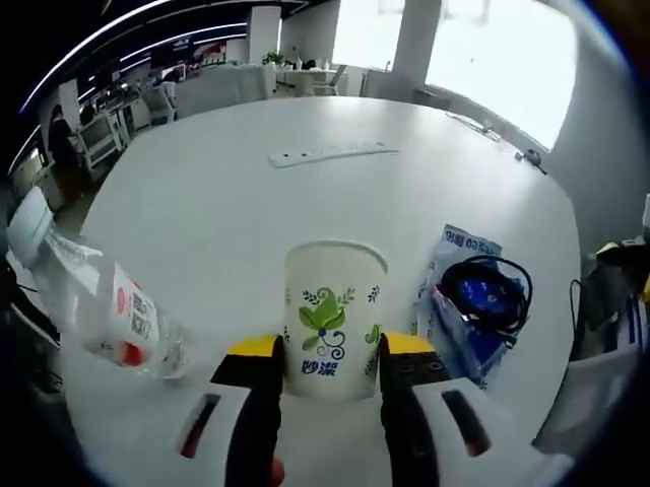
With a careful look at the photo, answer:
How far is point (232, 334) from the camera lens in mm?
162

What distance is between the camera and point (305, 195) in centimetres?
30.0

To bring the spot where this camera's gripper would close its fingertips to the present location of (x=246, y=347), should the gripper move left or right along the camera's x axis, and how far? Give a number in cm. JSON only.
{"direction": "left", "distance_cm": 3.9}

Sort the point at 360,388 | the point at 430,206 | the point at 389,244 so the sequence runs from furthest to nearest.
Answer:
the point at 430,206, the point at 389,244, the point at 360,388

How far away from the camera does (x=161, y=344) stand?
0.096 m

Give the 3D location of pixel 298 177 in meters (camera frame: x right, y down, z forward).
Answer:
(-0.055, -0.105, 0.331)

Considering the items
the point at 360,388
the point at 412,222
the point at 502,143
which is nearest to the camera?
the point at 360,388

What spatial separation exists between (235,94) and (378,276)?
102.9 centimetres

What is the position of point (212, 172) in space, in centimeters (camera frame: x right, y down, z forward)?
(-21.4, -12.4, 32.6)

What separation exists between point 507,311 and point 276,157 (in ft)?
1.374

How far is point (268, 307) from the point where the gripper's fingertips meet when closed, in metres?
0.083

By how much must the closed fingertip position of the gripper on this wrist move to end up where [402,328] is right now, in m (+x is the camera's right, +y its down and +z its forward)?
(0.069, 0.031, 0.059)

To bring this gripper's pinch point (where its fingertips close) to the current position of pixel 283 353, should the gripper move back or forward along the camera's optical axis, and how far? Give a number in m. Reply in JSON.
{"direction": "back", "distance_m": 0.026}

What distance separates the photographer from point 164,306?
164 mm

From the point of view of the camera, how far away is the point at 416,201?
1.055 feet

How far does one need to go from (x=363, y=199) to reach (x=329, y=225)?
0.255ft

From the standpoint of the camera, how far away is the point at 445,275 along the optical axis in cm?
20.3

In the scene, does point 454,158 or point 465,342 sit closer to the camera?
point 465,342

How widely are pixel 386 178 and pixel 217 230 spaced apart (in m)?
0.285

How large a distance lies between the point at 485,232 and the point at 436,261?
16.1 cm

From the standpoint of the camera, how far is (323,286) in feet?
0.329

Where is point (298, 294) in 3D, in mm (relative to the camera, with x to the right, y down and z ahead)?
(-17, 26, 104)

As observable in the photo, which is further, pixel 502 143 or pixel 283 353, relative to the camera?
pixel 502 143

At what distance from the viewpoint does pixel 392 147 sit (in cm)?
46.3

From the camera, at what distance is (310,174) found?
1.115ft

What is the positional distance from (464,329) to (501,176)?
25.44 inches
